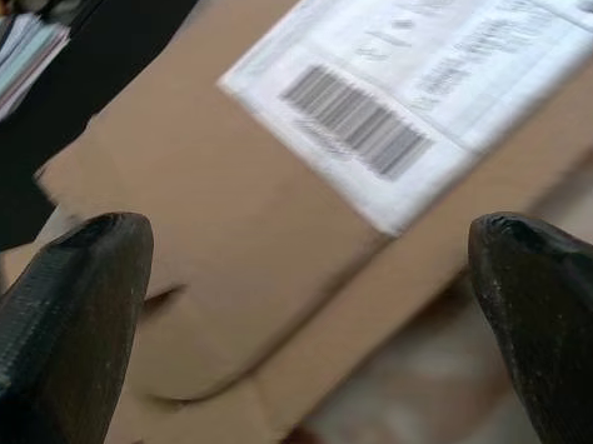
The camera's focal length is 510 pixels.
- Depth of the surface at (551, 365) from the viewer?
1. 3 inches 2. 4 inches
- 1.
- Depth of the surface at (212, 245) from the viewer?
1. 11 inches 2. 4 inches 3. 7 inches 4. 5 inches
- 4.
- Depth of the surface at (464, 194) from the viewer?
1. 4 inches 2. 2 inches
- 1.
- Depth of the surface at (270, 389) from the viewer?
1. 1 inch 2. 5 inches 3. 2 inches
- 2.
- Depth of the surface at (561, 86) from the viewer?
1. 1 inch 2. 8 inches 3. 4 inches 4. 2 inches
- 3.
- Depth of the surface at (385, 409) from the viewer?
1. 2 inches 2. 4 inches
- 2.
- Tell me the distance between the surface at (270, 389) and the surface at (385, 409).
- 1 inch
- need distance the surface at (592, 317) to the surface at (561, 86)
1. 3 inches 2. 4 inches
- 1.
